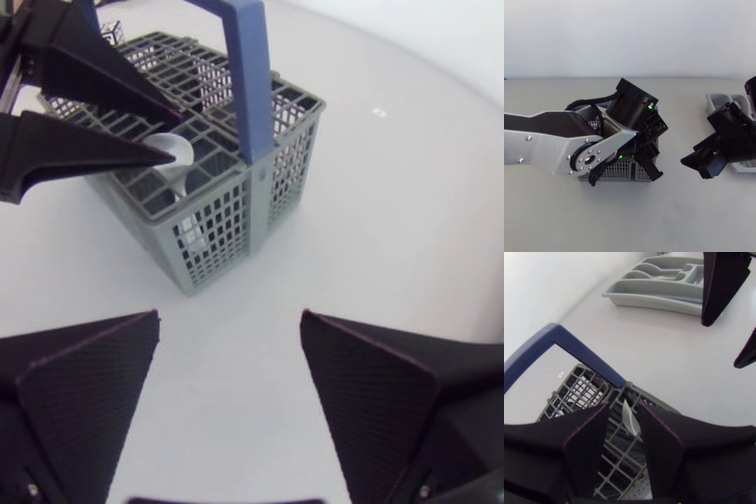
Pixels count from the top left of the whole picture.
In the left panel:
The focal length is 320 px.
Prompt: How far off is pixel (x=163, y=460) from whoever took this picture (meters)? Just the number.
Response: 0.197

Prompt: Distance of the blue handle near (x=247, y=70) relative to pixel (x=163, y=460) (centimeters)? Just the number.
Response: 25.7

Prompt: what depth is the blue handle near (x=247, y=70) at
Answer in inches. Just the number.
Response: 4.9

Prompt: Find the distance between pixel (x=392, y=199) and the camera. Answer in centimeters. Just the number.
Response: 31.1

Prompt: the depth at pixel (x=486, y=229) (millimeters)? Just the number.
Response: 296

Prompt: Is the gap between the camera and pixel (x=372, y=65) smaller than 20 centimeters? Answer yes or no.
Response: no

